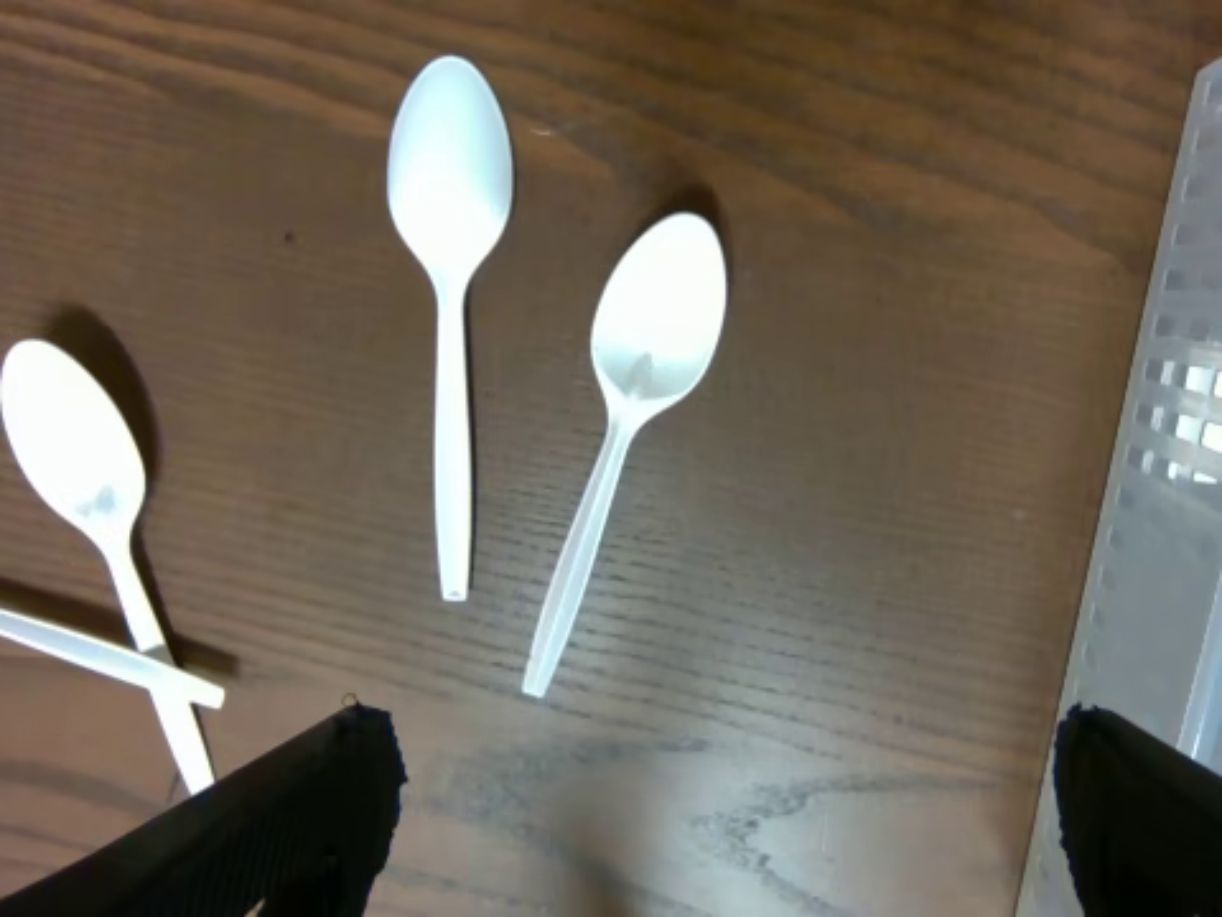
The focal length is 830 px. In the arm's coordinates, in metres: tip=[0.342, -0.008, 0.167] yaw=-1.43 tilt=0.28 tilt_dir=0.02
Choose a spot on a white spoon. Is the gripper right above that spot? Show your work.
White spoon: at (77, 454)
Spot straight below the gripper: (696, 464)
Offset right in the image ≈ -0.194 m
Offset up in the image ≈ 0.002 m
Image right, in the arm's axes = (cos(yaw), sin(yaw)) = (cos(-1.43), sin(-1.43)) = (0.140, -0.990)
Image up, in the arm's axes = (-sin(yaw), cos(yaw)) = (0.990, 0.140)
Move = offset right × image right + offset up × image up = -0.194 × (0.140, -0.990) + 0.002 × (0.990, 0.140) = (-0.025, 0.192) m
New position = tip + move = (0.342, -0.008) + (-0.025, 0.192) = (0.317, 0.184) m
Length of the move = √((-0.025)² + 0.192²) = 0.194 m
Lined up (within 0.02 m)? 0.194 ≥ 0.02, so no
